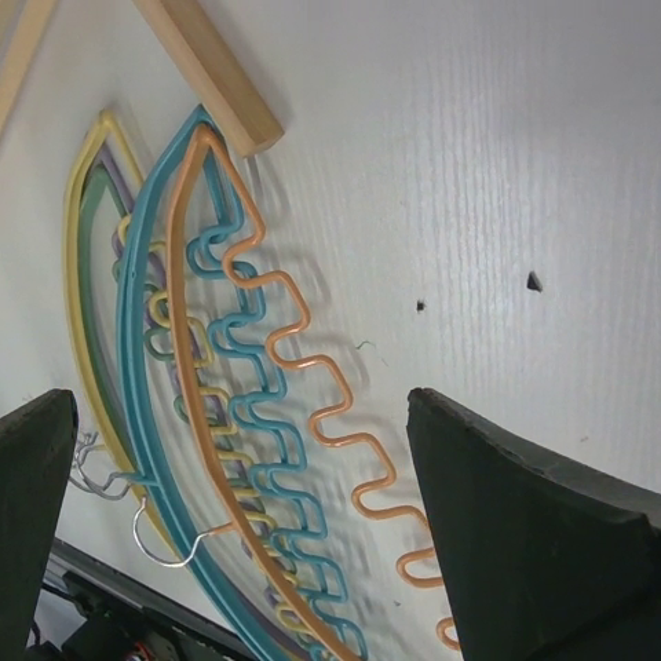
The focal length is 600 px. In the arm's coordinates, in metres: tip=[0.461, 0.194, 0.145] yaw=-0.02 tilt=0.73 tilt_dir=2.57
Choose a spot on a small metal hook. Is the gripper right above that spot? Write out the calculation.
Small metal hook: at (221, 529)
Going straight down, the gripper lands at: (441, 241)
Offset right in the image ≈ -0.102 m
Offset up in the image ≈ -0.214 m
Image right, in the arm's axes = (cos(yaw), sin(yaw)) = (cos(-0.02), sin(-0.02)) = (1.000, -0.020)
Image up, in the arm's axes = (-sin(yaw), cos(yaw)) = (0.020, 1.000)
Move = offset right * image right + offset up * image up = -0.102 * (1.000, -0.020) + (-0.214) * (0.020, 1.000) = (-0.106, -0.212) m
Target = tip + move = (0.461, 0.194) + (-0.106, -0.212) = (0.355, -0.018) m
Length of the move = sqrt((-0.106)^2 + (-0.212)^2) = 0.237 m
Lined up (within 0.02 m)? 0.237 >= 0.02, so no
